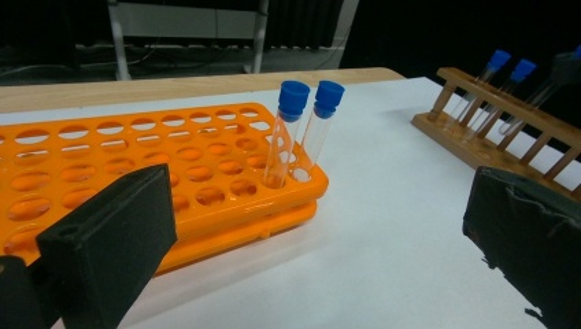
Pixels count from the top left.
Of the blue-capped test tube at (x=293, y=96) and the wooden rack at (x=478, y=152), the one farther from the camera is the wooden rack.
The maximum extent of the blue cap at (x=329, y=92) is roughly 2.1 centimeters.
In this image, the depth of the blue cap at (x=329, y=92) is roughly 17.6 centimeters.
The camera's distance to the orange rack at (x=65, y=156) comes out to 18.9 centimeters.
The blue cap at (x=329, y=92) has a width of 1.5 centimeters.
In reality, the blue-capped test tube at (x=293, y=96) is 1.3 centimeters wide.
